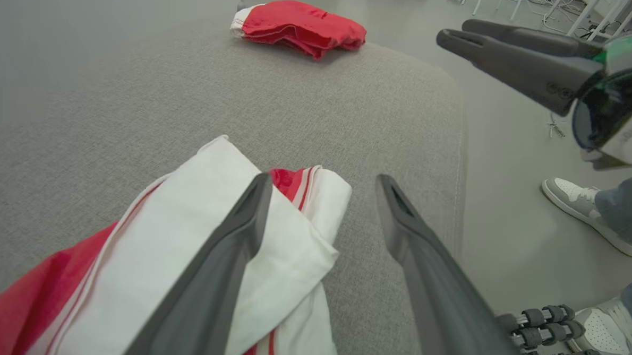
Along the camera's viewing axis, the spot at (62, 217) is 164 mm out.
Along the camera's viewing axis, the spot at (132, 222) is 137 mm out.
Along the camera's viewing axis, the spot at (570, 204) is 660 mm out.
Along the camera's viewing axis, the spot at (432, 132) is 290 mm out.
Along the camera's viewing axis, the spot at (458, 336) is 54 mm out.
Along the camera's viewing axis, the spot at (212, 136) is 228 mm out.
